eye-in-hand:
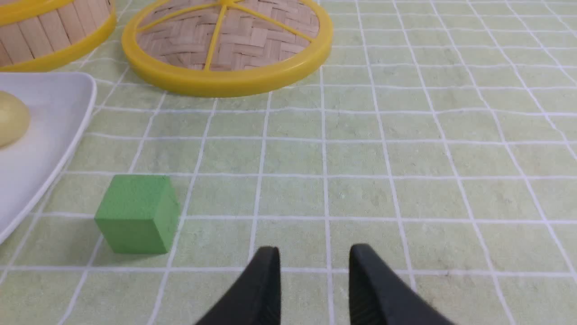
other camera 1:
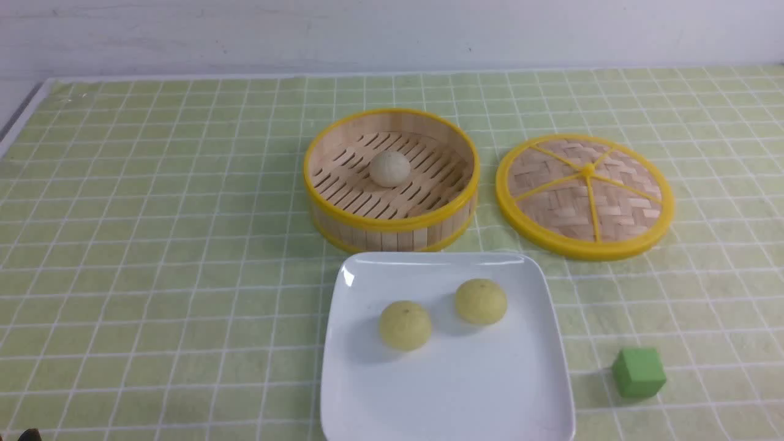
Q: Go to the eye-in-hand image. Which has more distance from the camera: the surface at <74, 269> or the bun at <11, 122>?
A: bun at <11, 122>
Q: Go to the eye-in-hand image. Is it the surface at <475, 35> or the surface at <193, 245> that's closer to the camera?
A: surface at <193, 245>
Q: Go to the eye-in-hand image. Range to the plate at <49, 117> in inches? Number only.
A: 13.5
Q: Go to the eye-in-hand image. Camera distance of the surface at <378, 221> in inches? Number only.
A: 10.7
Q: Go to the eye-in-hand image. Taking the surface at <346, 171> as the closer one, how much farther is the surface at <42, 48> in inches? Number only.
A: 3.7
